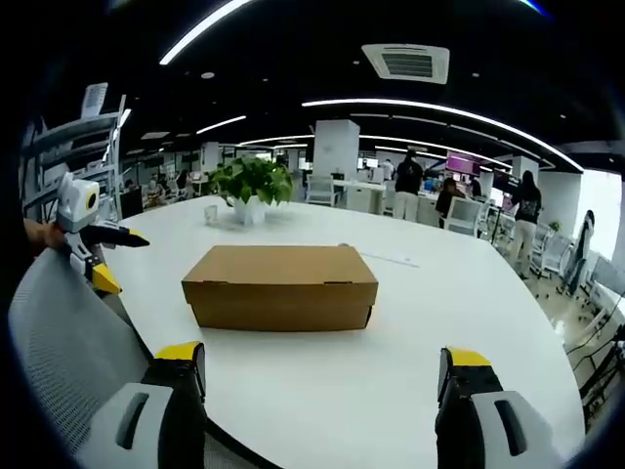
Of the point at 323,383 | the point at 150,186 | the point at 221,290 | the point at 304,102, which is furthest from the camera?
the point at 150,186

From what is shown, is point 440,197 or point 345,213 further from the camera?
point 440,197

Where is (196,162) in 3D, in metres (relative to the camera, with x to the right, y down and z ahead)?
(-3.982, -2.846, 5.283)

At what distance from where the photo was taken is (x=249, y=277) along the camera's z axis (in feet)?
0.932

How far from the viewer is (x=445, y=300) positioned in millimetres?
403

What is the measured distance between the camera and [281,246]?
16.02 inches

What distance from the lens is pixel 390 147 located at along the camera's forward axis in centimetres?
551.2

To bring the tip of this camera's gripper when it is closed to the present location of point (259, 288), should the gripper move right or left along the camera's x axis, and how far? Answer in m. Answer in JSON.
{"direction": "left", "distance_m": 0.097}

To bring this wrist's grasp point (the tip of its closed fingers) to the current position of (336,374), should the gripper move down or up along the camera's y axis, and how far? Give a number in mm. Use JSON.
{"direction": "down", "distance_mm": 110}

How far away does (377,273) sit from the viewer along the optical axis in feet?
1.697

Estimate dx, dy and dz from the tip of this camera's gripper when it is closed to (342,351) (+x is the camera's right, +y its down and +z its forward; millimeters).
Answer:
(20, 94, 156)

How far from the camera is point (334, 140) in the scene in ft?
17.085

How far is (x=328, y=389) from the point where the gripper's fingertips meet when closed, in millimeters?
150

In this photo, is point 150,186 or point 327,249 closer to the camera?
point 327,249

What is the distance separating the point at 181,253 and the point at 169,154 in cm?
673.3

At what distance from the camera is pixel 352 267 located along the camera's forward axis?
1.099ft

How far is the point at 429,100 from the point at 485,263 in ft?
13.369

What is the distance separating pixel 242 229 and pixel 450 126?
5808 millimetres

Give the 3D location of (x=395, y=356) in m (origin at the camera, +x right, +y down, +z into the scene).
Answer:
(0.111, 0.158, 0.271)

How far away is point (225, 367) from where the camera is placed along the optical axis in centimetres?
23.2

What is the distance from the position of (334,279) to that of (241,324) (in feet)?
0.542

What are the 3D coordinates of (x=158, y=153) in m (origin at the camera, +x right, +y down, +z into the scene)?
(-5.091, -3.063, 4.412)

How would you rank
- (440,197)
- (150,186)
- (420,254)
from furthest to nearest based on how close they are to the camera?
(150,186) → (440,197) → (420,254)

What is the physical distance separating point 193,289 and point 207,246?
41.1cm

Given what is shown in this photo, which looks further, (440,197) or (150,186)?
(150,186)

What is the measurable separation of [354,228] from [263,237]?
402 mm

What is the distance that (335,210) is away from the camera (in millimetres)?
1228
